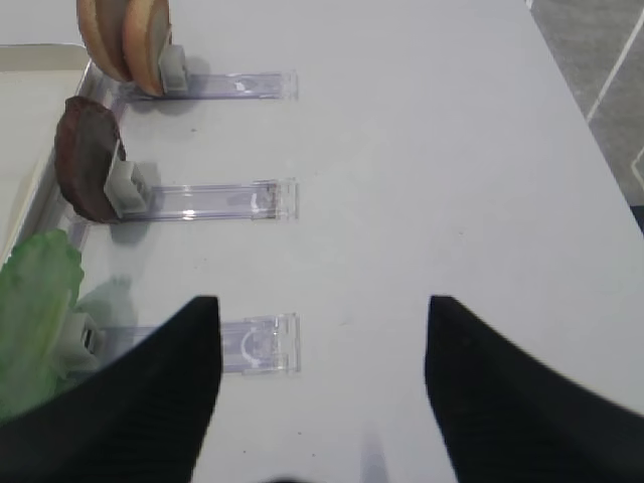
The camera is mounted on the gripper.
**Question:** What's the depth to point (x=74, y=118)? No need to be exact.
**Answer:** 33 cm

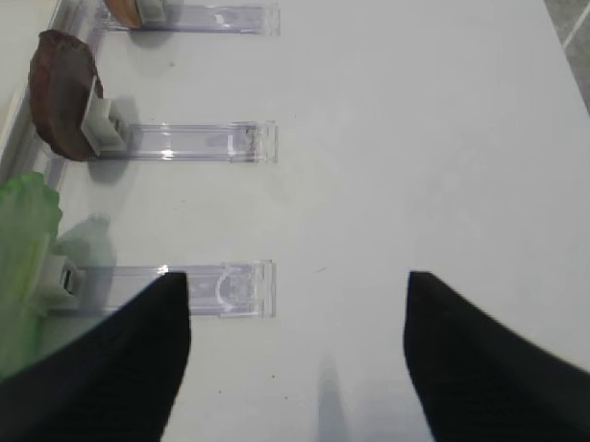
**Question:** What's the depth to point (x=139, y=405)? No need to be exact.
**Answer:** 9 cm

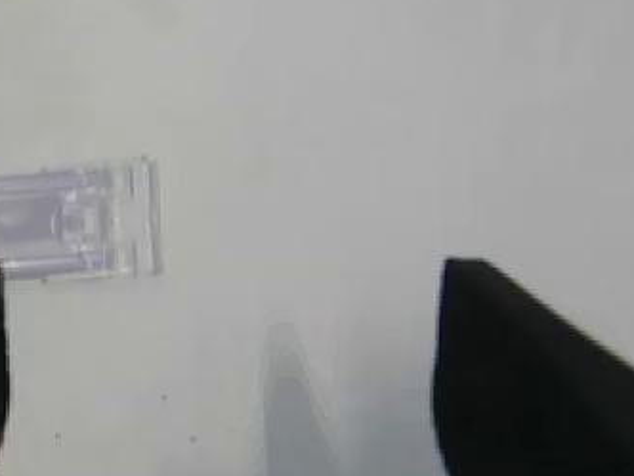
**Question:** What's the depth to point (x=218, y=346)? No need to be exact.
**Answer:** 30 cm

